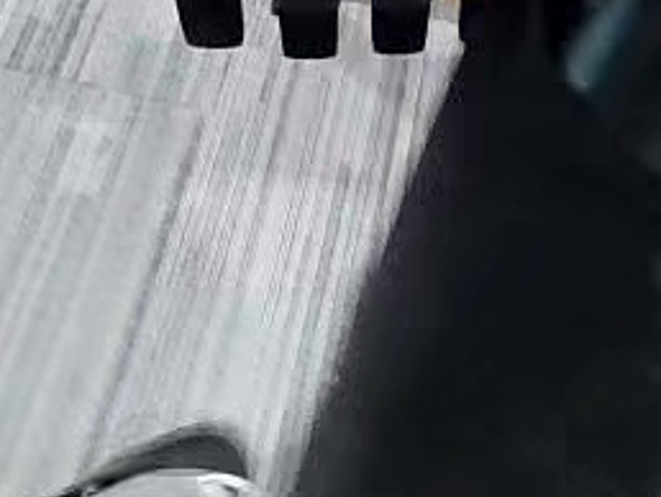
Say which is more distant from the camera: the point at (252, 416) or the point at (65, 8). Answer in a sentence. Between the point at (65, 8) and the point at (252, 416), the one that lies farther from the camera is the point at (65, 8).
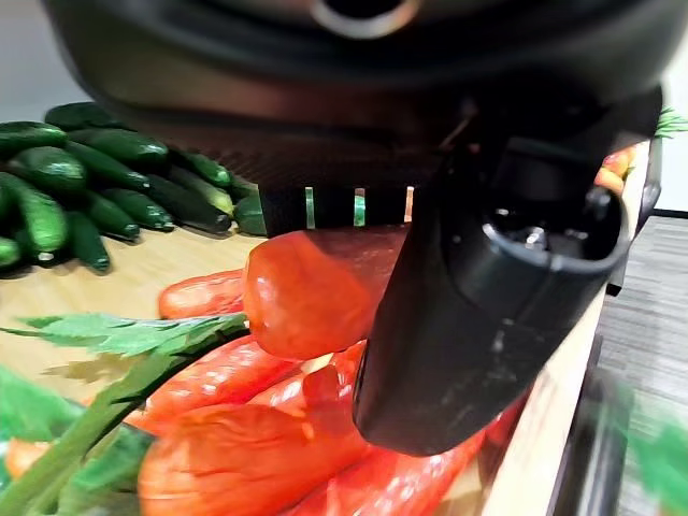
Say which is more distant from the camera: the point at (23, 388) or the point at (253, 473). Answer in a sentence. Between the point at (253, 473) and the point at (23, 388), the one that lies farther from the camera is the point at (23, 388).
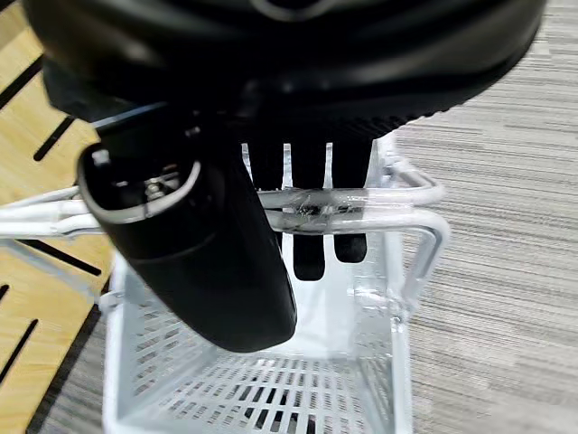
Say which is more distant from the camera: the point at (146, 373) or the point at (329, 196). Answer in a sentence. Between the point at (329, 196) and the point at (146, 373), the one that lies farther from the camera is the point at (146, 373).
